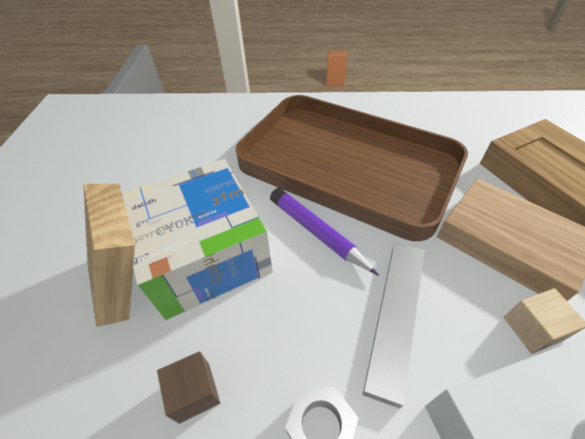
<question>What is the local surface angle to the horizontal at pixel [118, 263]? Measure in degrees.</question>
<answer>90</answer>
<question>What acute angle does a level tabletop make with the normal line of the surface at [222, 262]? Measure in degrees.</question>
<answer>0</answer>
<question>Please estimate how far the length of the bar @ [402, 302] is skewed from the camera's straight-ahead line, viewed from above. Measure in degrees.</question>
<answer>22</answer>
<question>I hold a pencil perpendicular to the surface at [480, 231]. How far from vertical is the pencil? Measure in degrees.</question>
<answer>0</answer>
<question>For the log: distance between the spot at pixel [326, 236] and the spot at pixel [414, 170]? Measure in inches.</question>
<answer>5.4</answer>
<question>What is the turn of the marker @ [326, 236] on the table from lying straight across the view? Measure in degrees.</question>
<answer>47</answer>
